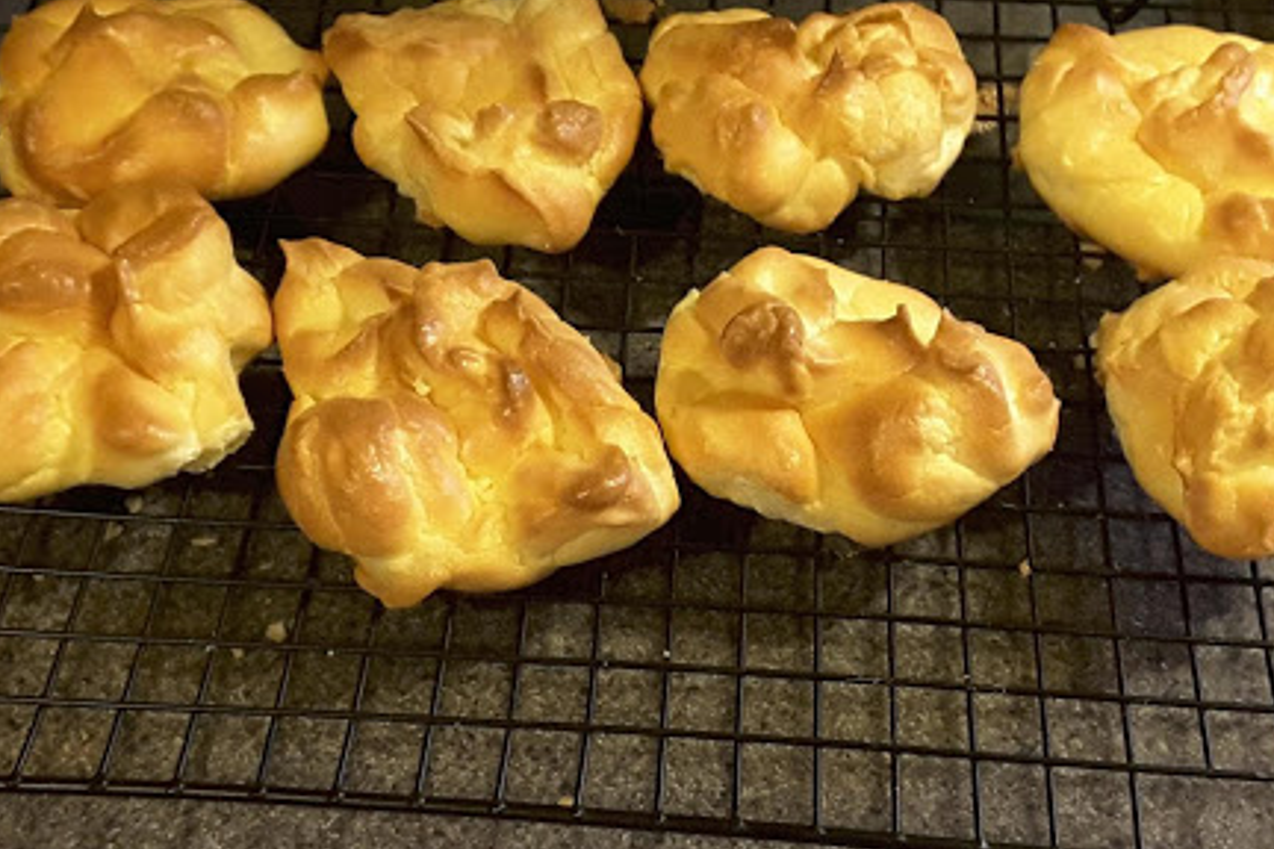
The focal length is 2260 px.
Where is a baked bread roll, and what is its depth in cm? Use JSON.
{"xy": [455, 428], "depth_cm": 45.6}
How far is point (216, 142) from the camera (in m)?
0.495
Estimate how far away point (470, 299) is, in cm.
46.9
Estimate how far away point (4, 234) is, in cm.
47.4
